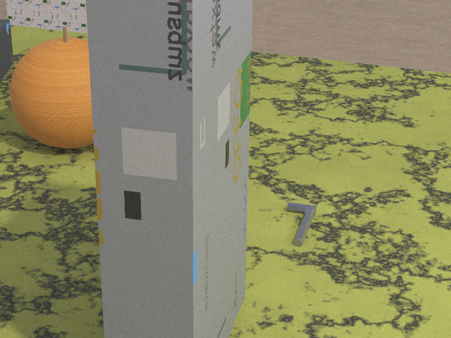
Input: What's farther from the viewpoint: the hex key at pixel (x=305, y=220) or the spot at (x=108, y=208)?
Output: hex key at pixel (x=305, y=220)
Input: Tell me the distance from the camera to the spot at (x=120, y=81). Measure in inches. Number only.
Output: 12.6
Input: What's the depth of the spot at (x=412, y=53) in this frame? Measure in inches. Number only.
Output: 136.2
